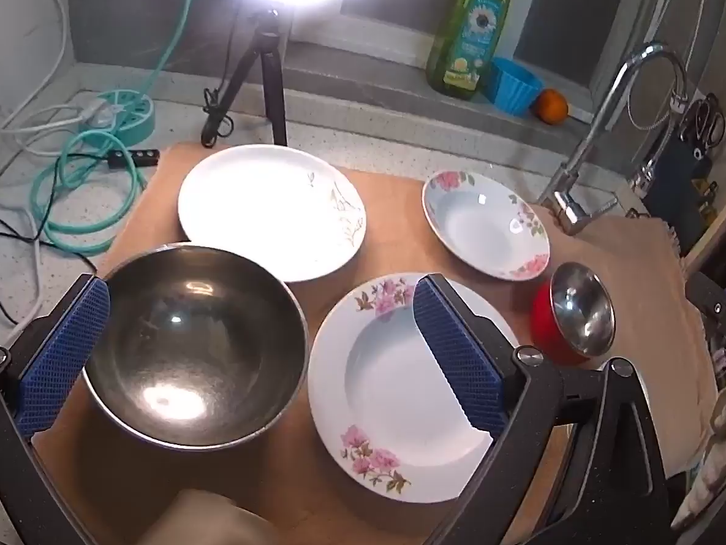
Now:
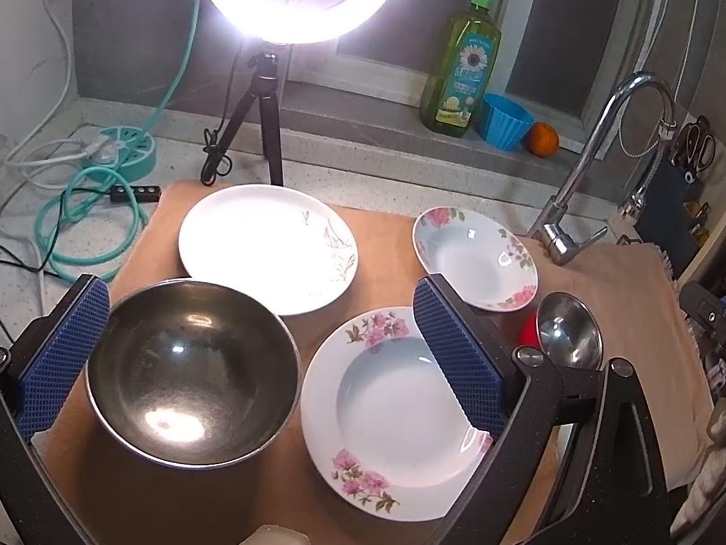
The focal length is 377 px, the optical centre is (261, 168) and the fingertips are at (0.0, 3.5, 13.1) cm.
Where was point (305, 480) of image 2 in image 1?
[313, 458]
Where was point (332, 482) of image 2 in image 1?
[341, 461]
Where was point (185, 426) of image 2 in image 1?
[186, 402]
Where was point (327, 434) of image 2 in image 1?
[336, 409]
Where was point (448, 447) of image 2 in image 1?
[460, 424]
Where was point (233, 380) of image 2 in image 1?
[236, 352]
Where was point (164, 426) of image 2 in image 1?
[163, 403]
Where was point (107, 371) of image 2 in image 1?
[103, 345]
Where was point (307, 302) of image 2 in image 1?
[314, 267]
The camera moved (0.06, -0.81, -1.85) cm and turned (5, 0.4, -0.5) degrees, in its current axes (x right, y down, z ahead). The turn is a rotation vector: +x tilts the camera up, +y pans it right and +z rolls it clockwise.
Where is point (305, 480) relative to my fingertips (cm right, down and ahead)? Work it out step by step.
Match in image 1: (313, 458)
Lens distortion: too large to triangulate
Depth ≈ 20.8 cm
Right of the camera ≈ 3.2 cm
Down from the camera ≈ 23.1 cm
Offset = (right, down, depth) − fingertips = (3.2, 23.1, 20.8) − (0.0, 3.5, 13.1) = (3.2, 19.6, 7.7) cm
Is that point where the fingertips would close? no
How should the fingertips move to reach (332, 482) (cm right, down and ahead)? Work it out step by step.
Match in image 1: (341, 461)
Lens distortion: too large to triangulate
Depth ≈ 18.8 cm
Right of the camera ≈ 4.8 cm
Down from the camera ≈ 21.4 cm
Offset = (right, down, depth) − fingertips = (4.8, 21.4, 18.8) − (0.0, 3.5, 13.1) = (4.8, 17.9, 5.7) cm
Is that point where the fingertips would close? no
